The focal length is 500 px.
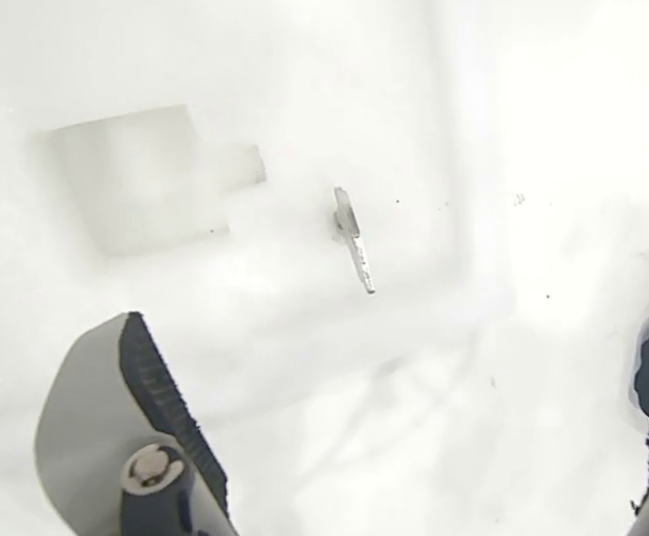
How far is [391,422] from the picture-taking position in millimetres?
227

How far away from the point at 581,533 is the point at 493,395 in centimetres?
13.4

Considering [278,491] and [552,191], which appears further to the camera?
[278,491]

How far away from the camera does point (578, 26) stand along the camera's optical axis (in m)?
0.19

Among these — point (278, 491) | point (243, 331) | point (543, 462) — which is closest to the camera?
point (243, 331)

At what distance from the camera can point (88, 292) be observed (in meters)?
0.19

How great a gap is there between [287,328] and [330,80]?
3.61 inches

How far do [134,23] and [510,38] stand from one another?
0.415ft

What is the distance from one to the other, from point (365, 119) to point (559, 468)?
8.26 inches

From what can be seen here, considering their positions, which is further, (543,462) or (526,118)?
(543,462)

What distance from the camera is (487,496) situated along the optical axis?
0.813ft

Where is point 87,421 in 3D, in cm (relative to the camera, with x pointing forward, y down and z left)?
(10.1, 2.9, 4.4)

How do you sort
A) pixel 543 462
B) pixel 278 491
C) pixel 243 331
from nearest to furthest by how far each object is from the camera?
pixel 243 331, pixel 278 491, pixel 543 462

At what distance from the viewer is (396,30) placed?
0.18m

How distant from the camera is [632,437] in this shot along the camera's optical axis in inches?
10.00

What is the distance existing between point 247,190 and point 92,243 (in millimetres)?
54

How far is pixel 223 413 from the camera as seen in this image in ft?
0.70

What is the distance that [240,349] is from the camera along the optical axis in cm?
20.3

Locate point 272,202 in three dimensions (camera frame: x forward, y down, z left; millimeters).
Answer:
(189, -23, 18)

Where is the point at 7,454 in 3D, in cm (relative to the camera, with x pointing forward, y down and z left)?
(20.3, 7.0, 11.9)

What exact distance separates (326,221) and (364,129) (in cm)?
3.6

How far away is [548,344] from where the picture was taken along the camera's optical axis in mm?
227

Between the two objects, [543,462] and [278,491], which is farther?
[543,462]
